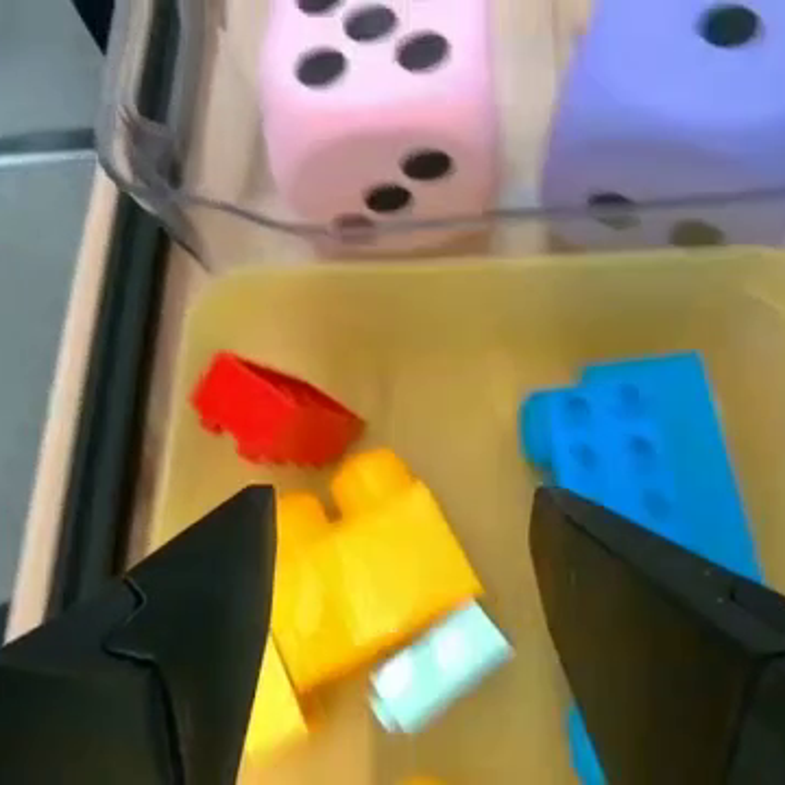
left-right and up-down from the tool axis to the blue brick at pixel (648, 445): right: 7.6 cm, down: 2.7 cm
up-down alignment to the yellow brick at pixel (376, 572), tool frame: down: 6.7 cm
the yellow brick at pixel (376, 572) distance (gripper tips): 10.9 cm
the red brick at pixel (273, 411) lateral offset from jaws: left: 3.2 cm
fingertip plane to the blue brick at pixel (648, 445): 9.0 cm
